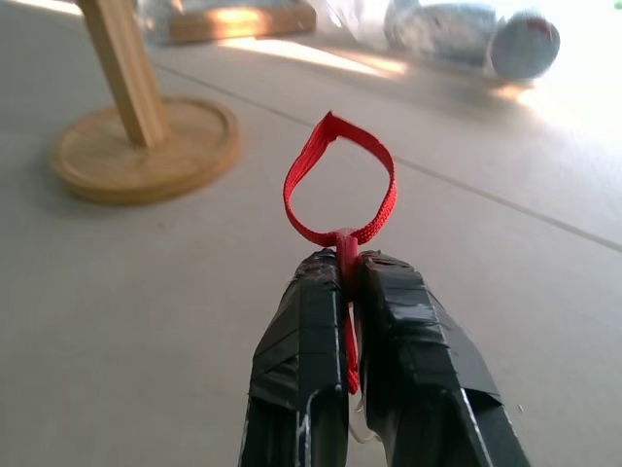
Query: distance from camera to the point at column 475, row 138? Round it. Tell me briefly.
Result: 30 cm from the camera.
Query: Please tell me the depth of the point at column 469, row 17 as seen from the camera. Round it. Tell me briefly.
Result: Maybe 37 cm.
Query: Give me the range from the camera to the point at column 326, row 306. Round it. Tell me briefly.
Result: About 7 cm.
